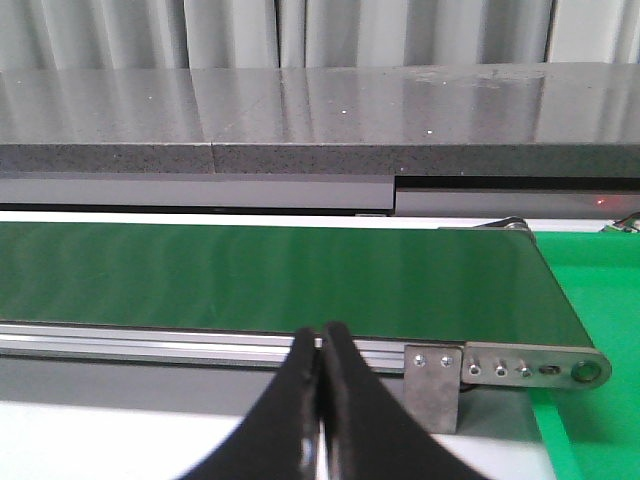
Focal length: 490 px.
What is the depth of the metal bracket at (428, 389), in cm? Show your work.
Real span ~ 3.2 cm
Opposite edges: (404, 389), (459, 389)
Apparent span = 459 - 404 = 55 px
Depth = focal length * real span / apparent span = 490 * 3.2 / 55 = 28.5 cm
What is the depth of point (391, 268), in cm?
36.5
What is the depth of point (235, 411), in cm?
33.9
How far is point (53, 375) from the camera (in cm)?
37.6
